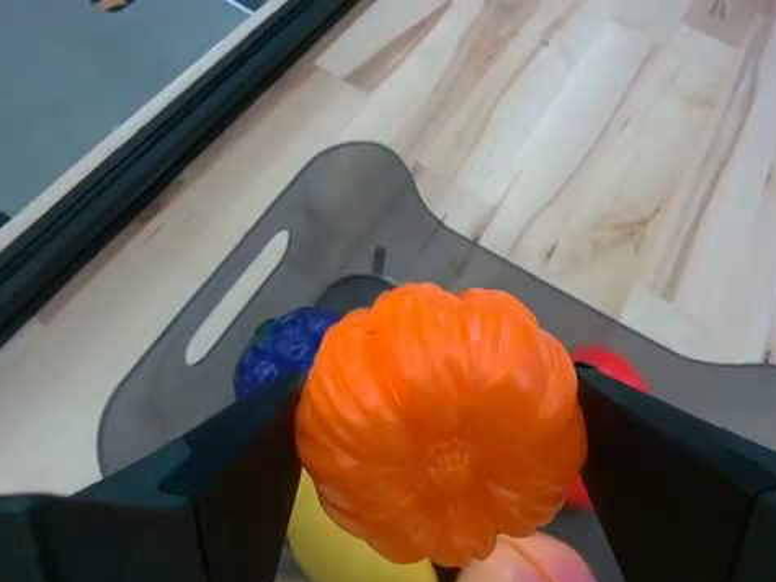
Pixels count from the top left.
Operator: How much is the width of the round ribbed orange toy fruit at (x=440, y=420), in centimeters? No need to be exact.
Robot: roughly 5 centimeters
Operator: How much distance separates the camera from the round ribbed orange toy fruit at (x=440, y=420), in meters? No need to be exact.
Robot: Its depth is about 0.08 meters.
